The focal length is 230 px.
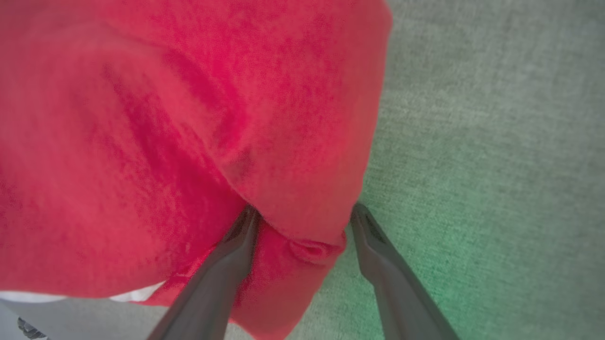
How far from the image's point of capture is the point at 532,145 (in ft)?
0.254

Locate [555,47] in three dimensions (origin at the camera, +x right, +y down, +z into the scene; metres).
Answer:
(0.086, -0.042, 0.074)

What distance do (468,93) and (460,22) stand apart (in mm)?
25

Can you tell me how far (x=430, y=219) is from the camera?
0.085m

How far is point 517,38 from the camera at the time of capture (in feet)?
0.249

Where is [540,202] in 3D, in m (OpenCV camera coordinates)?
(0.083, 0.011, 0.078)

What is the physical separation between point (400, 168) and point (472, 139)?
0.085ft

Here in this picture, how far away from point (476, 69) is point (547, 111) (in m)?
0.028

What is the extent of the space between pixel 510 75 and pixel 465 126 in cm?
2.2

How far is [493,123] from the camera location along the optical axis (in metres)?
0.079

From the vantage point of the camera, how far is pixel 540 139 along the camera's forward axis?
0.077 metres

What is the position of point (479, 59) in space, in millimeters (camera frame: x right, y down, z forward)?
(61, -39, 78)

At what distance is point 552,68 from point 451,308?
0.092m

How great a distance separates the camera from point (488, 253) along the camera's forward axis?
8.3cm

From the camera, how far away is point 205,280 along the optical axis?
67mm

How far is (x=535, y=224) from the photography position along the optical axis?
7.9cm

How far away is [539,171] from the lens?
0.078 metres

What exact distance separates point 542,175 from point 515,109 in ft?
0.081
